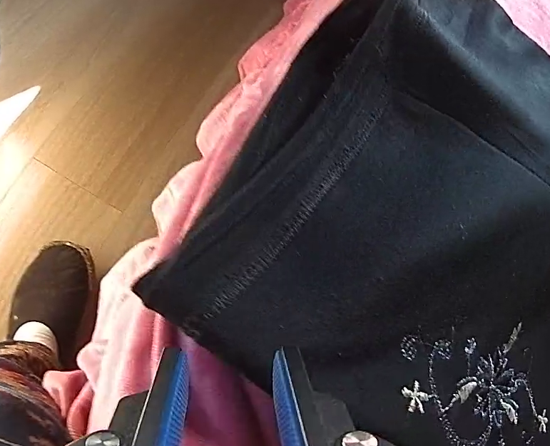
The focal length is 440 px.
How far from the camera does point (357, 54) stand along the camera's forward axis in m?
0.215

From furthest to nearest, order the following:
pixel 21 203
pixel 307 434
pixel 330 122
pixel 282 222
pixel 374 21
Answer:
pixel 21 203, pixel 374 21, pixel 330 122, pixel 282 222, pixel 307 434

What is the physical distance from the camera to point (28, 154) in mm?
572

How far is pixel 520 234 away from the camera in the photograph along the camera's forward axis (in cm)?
21.9

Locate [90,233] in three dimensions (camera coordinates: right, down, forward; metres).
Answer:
(-0.258, 0.014, 0.579)

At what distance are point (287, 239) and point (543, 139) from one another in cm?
20.3

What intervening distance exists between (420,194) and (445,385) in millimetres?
89

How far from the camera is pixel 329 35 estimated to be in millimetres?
222

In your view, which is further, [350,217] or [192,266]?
[350,217]

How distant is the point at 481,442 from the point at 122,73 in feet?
2.351

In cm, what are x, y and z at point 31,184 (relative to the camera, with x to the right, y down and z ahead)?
(-34.9, -5.8, 56.1)

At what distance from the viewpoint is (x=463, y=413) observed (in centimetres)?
17.5

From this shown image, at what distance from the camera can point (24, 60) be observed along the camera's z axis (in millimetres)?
613

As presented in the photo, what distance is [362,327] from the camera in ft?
0.552

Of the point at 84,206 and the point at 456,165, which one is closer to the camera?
the point at 456,165

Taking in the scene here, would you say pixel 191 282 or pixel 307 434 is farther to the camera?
pixel 191 282

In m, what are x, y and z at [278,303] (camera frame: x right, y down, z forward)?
(0.001, 0.030, 0.159)

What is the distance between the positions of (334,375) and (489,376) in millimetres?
90

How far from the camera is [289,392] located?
0.315ft

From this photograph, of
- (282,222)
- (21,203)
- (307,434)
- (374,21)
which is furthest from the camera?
(21,203)

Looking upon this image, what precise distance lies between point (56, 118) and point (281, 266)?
58.6 centimetres

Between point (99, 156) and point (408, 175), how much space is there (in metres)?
0.537

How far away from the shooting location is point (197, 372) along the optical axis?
15.5 cm
